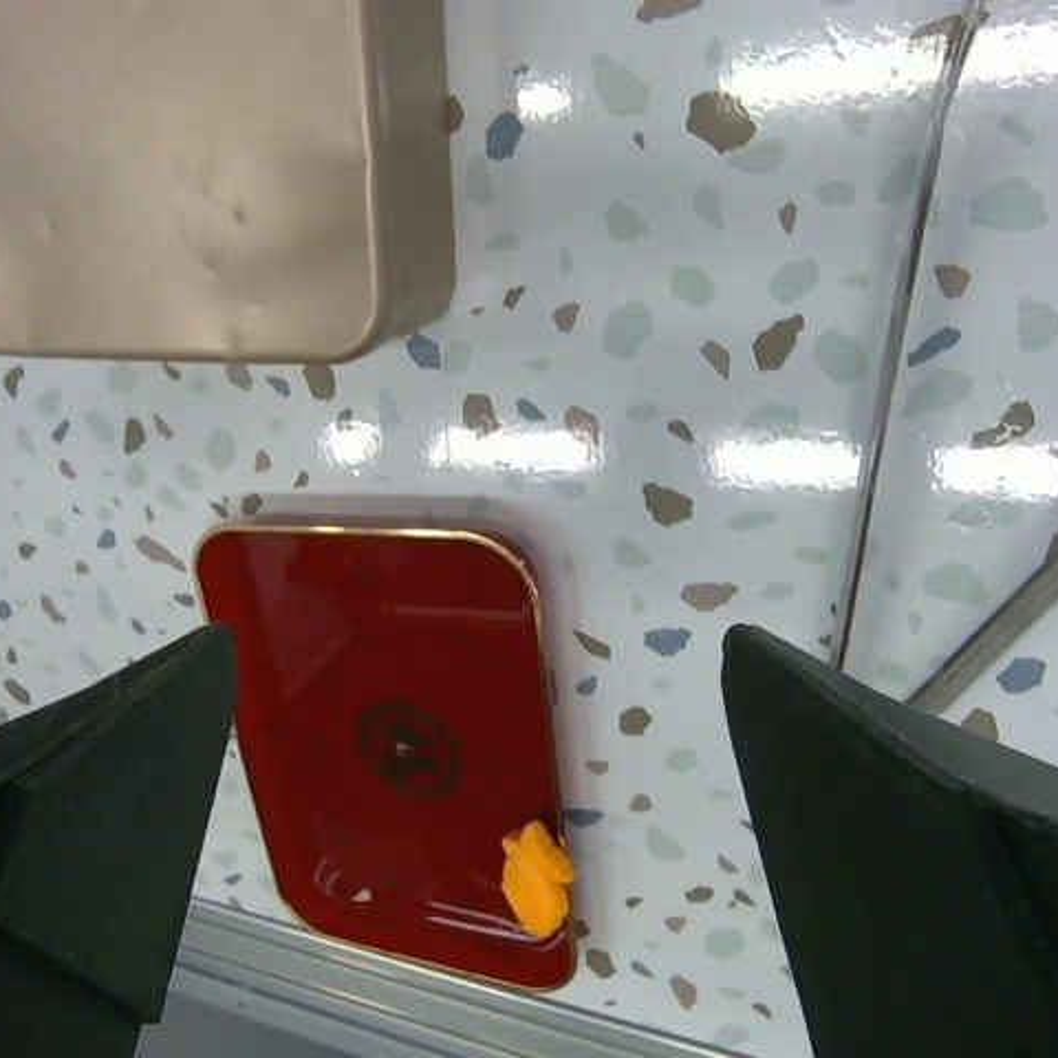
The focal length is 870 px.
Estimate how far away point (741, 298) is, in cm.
28.1
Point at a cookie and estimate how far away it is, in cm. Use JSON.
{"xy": [536, 876], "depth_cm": 37.8}
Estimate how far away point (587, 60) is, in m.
0.271
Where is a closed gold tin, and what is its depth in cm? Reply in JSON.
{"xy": [159, 177], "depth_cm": 26.8}
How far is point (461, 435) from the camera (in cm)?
33.9
